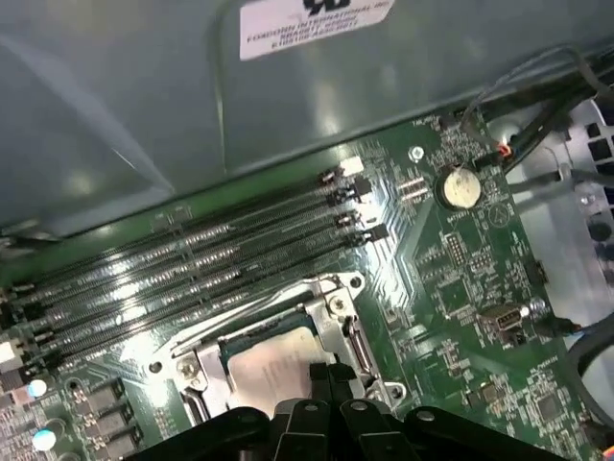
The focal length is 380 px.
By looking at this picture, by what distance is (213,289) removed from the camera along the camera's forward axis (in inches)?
6.44

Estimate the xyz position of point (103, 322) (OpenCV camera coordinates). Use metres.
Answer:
(-0.082, 0.036, 0.155)

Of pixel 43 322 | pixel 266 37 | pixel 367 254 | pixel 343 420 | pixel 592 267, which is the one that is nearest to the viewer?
pixel 266 37

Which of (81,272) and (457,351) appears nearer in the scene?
(81,272)

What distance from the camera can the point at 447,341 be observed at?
0.608ft

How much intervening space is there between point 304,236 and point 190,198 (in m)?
0.052

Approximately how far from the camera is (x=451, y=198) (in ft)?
0.599

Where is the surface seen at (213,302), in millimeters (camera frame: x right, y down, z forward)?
(-39, 29, 164)

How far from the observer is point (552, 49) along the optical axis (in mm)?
155

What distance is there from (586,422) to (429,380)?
0.095 meters

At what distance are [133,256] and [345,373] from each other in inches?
3.87

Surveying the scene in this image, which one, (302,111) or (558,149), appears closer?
(302,111)

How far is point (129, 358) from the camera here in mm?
157

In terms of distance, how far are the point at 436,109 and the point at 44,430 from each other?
218mm

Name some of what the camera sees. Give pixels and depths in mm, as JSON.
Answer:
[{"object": "green motherboard", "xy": [451, 259], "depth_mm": 188}, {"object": "silvery cpu", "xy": [272, 372], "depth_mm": 161}]

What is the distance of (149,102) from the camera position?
0.240 ft

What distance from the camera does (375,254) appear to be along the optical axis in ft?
0.592

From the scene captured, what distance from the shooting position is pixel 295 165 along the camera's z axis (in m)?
0.173
